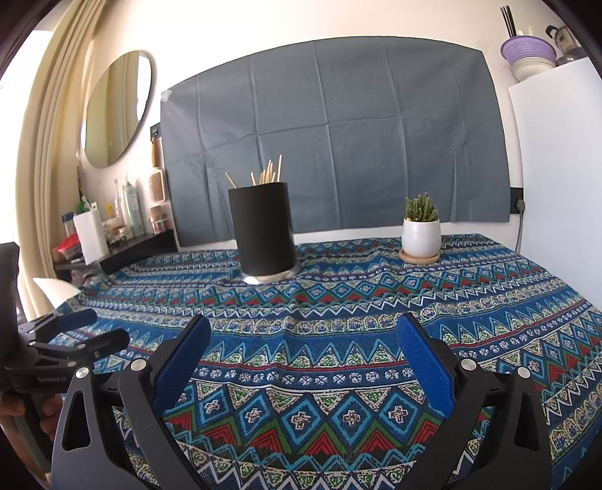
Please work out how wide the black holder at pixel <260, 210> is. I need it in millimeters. 99 mm
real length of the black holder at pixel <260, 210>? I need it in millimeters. 153 mm
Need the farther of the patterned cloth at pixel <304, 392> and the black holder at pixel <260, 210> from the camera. the black holder
